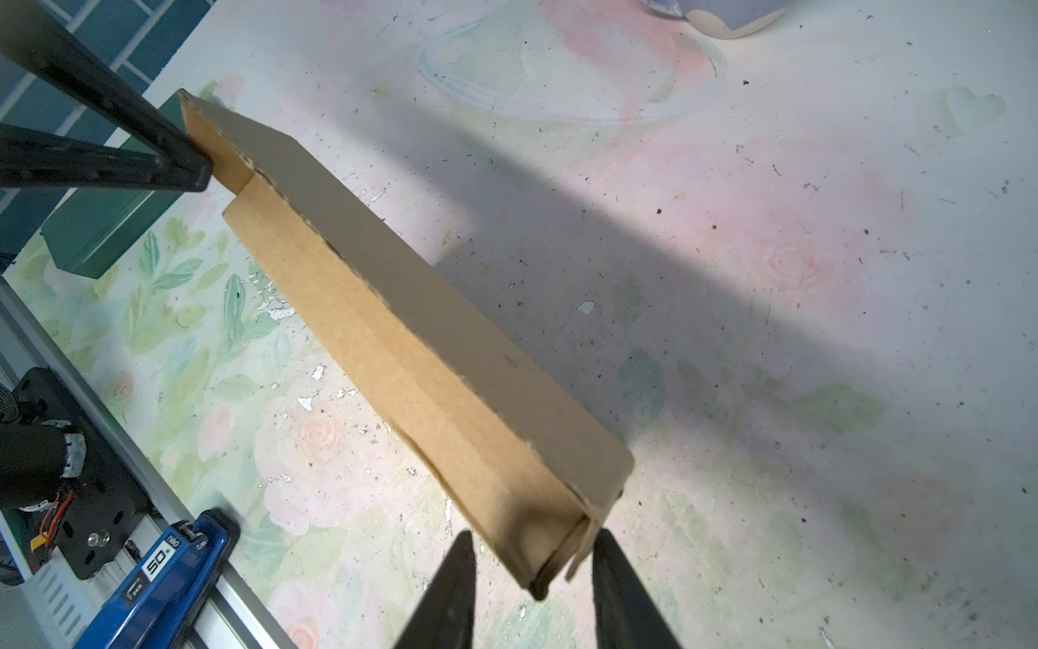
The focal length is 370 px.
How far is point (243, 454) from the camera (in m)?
0.301
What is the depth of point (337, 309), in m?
0.145
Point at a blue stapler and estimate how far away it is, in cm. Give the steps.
Pixel: (146, 618)
Edges: (134, 569), (195, 616)
Span in pixels = √((195 − 134)² + (616 − 569)²) = 77 px
Physical span ≈ 5.5 cm
Depth = focal length × physical span / span in pixels = 370 × 5.5 / 77 = 26.4 cm
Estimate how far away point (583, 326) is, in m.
0.271
